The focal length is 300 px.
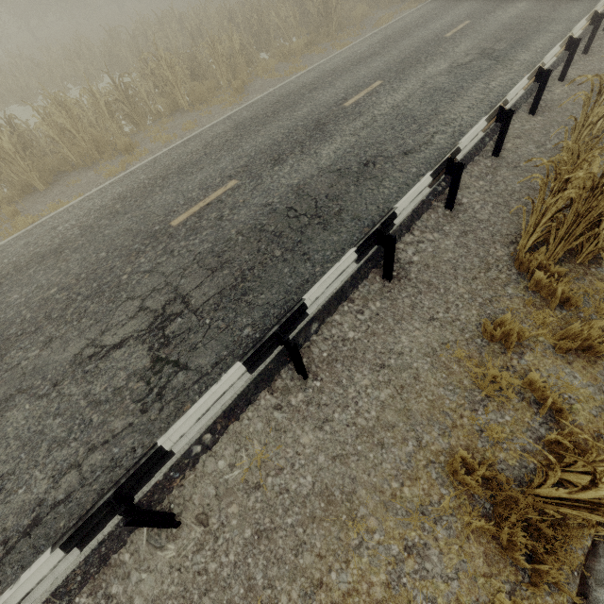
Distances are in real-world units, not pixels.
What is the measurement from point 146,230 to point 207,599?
5807 mm

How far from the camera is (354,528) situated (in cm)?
290

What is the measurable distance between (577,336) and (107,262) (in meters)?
7.26

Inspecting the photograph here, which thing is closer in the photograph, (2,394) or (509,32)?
(2,394)

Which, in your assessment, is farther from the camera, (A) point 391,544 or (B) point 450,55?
(B) point 450,55

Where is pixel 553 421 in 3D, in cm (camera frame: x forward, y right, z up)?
(319, 266, -126)

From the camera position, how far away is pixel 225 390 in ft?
10.1

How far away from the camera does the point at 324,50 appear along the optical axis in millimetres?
12867

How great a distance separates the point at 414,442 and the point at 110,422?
3.63 metres

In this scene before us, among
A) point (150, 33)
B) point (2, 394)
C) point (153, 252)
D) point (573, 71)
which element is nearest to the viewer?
point (2, 394)

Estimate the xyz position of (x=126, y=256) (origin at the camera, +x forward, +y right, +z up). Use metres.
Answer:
(5.68, -3.29, 0.86)

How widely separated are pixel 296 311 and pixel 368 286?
1.58 m

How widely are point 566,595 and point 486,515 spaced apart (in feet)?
2.46

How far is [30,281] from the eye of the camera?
5.71 metres

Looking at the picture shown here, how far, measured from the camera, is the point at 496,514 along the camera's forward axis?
2768 millimetres

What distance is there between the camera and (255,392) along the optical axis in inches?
151

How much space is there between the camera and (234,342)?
4215mm

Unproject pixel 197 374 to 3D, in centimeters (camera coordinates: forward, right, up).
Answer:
(399, -138, -95)

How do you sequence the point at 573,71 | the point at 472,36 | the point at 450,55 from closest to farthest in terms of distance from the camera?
1. the point at 573,71
2. the point at 450,55
3. the point at 472,36

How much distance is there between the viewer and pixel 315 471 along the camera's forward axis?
3.25m

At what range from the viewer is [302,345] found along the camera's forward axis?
4.16 metres

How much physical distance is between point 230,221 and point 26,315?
381 cm
